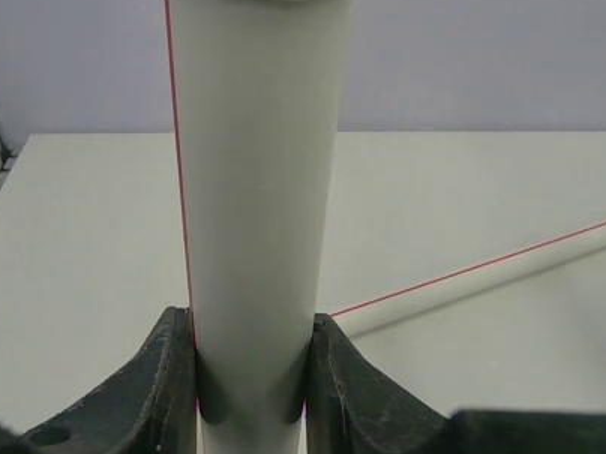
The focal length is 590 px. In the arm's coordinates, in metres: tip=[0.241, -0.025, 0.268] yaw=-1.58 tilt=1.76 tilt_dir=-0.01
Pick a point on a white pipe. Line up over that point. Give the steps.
White pipe: pixel (410, 301)
Where the gripper would land: below the image
Error right in the image: about 0.126 m
Error up in the image: about 0.246 m
Image right, in the arm's axes = (cos(yaw), sin(yaw)) = (cos(-1.58), sin(-1.58)) = (-0.009, -1.000)
Image up, in the arm's axes = (-sin(yaw), cos(yaw)) = (1.000, -0.009)
Move = error right * image right + error up * image up = 0.126 * (-0.009, -1.000) + 0.246 * (1.000, -0.009) = (0.245, -0.128) m
Target = tip + move = (0.241, -0.025) + (0.245, -0.128) = (0.486, -0.153) m
Length of the move = sqrt(0.245^2 + (-0.128)^2) = 0.276 m
Lined up already (within 0.02 m)? 0.276 >= 0.02, so no
